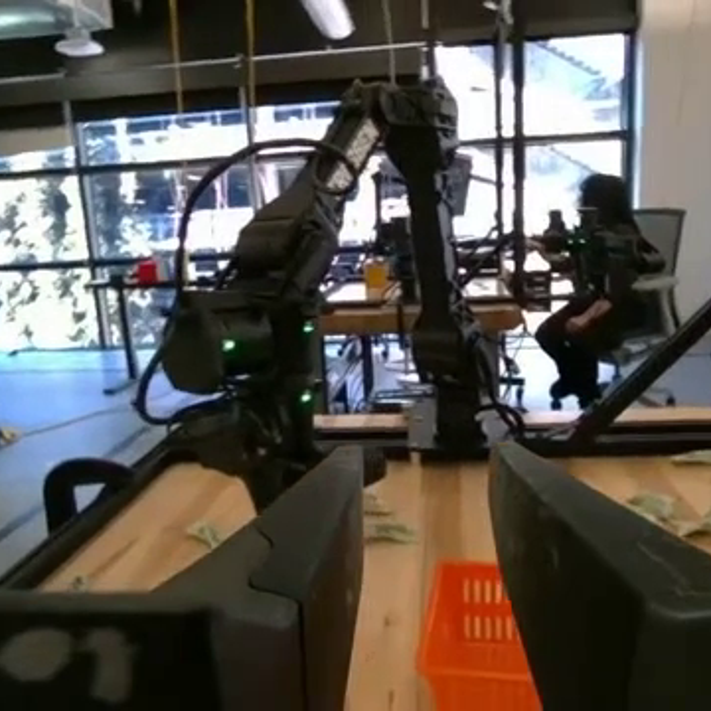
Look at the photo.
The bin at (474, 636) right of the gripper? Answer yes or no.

yes

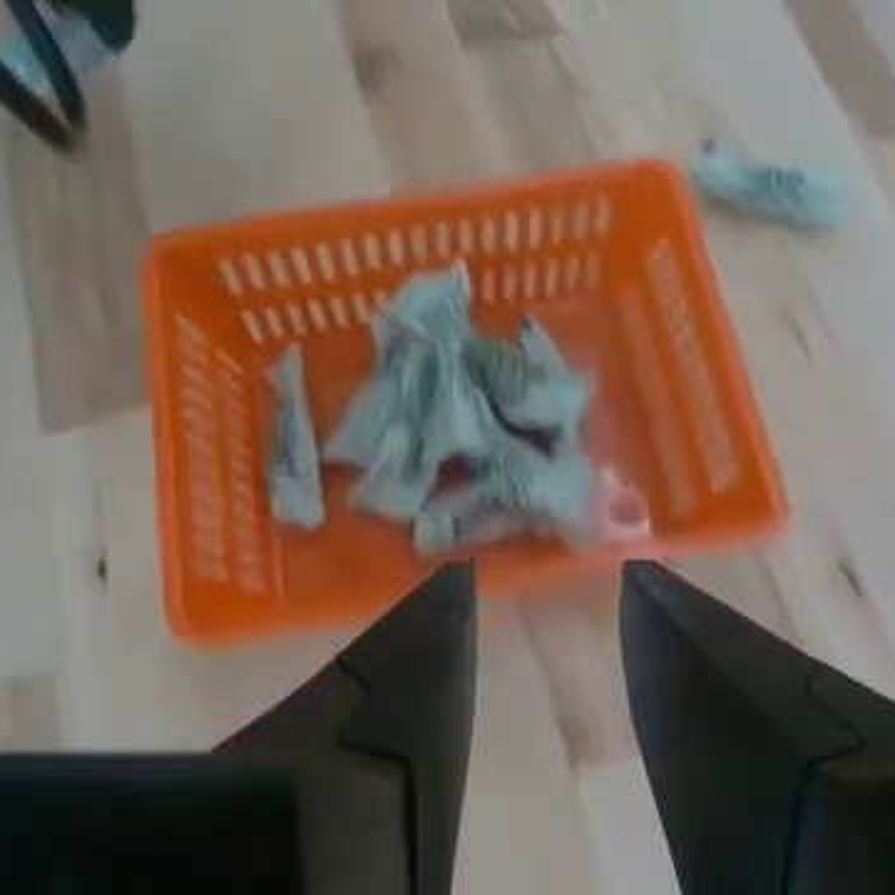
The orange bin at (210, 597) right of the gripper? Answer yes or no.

no

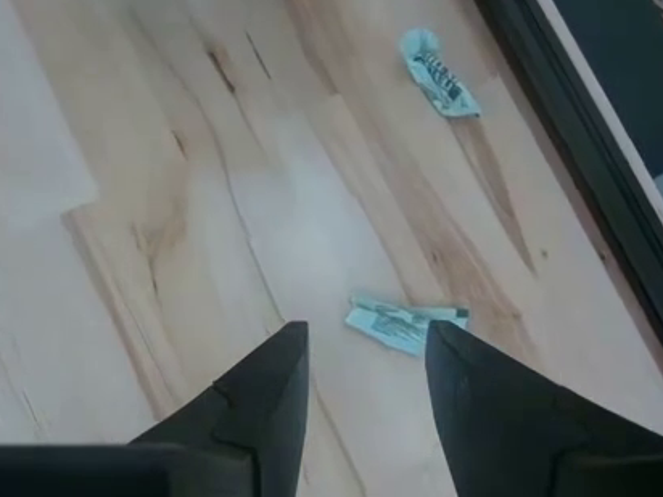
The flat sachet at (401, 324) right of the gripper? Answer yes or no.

yes

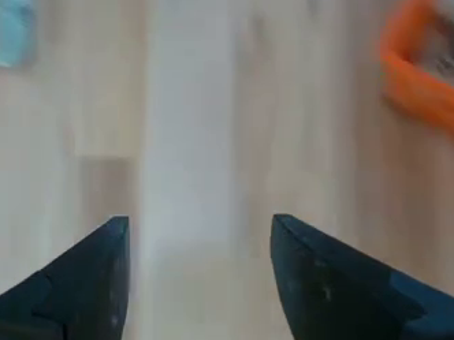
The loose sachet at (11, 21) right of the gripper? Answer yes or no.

no

